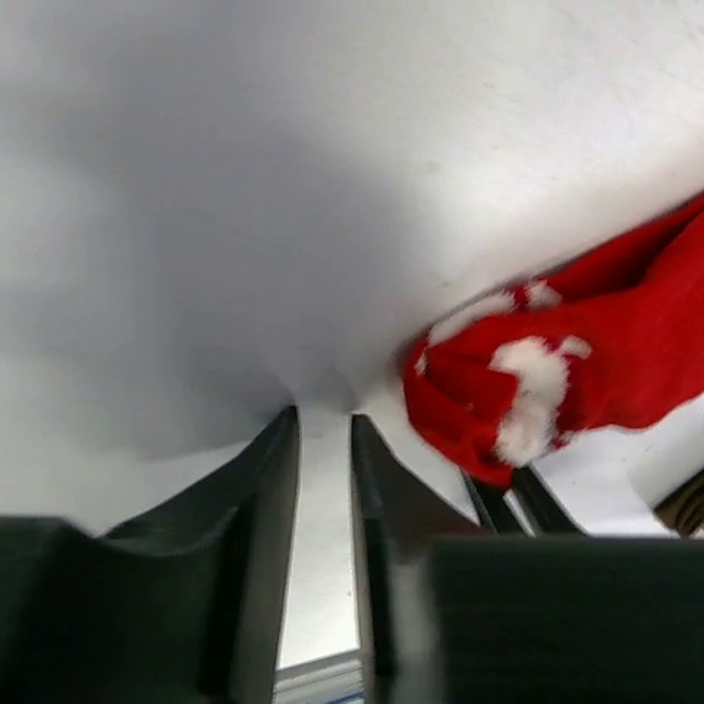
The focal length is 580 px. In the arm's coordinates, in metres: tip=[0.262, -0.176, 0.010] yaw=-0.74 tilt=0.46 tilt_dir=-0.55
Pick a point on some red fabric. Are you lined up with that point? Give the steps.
Red fabric: at (672, 297)
Spot straight below the gripper: (315, 410)
Gap right in the picture ≈ 0.095 m
Gap up in the picture ≈ 0.022 m
Picture right, in the arm's axes = (cos(yaw), sin(yaw)) = (cos(-0.74), sin(-0.74)) = (0.738, -0.674)
Picture up, in the arm's axes = (-sin(yaw), cos(yaw)) = (0.674, 0.738)
Move = gap right × picture right + gap up × picture up = 0.095 × (0.738, -0.674) + 0.022 × (0.674, 0.738) = (0.085, -0.048) m
New position = tip + move = (0.262, -0.176) + (0.085, -0.048) = (0.347, -0.224) m
Distance to move = √(0.085² + (-0.048)²) = 0.098 m
Lined up (within 0.02 m)? 0.098 ≥ 0.02, so no
